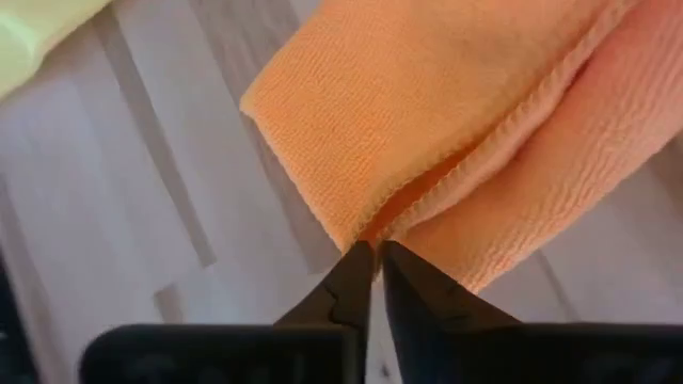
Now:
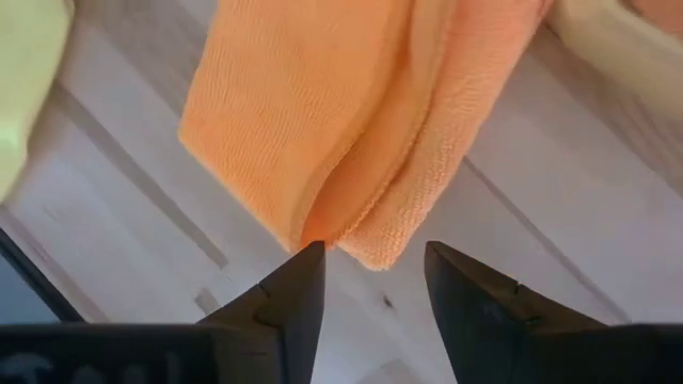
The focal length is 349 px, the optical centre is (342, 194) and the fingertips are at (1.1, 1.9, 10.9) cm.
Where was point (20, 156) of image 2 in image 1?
[32, 65]
